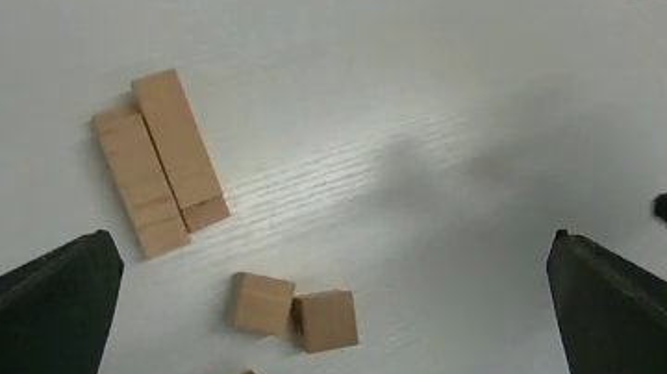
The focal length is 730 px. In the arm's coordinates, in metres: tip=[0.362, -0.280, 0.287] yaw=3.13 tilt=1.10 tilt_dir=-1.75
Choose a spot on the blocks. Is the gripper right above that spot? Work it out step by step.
Blocks: pixel (327, 323)
Spot straight below the gripper: (198, 287)
Gap right in the image ≈ 0.067 m
Gap up in the image ≈ -0.020 m
Image right, in the arm's axes = (cos(yaw), sin(yaw)) = (cos(3.13), sin(3.13)) = (-1.000, 0.012)
Image up, in the arm's axes = (-sin(yaw), cos(yaw)) = (-0.012, -1.000)
Move = gap right × image right + gap up × image up = 0.067 × (-1.000, 0.012) + (-0.020) × (-0.012, -1.000) = (-0.067, 0.021) m
Target = tip + move = (0.362, -0.280) + (-0.067, 0.021) = (0.295, -0.259) m
Distance to move = √((-0.067)² + 0.021²) = 0.070 m
Lined up (within 0.02 m)? 0.070 ≥ 0.02, so no
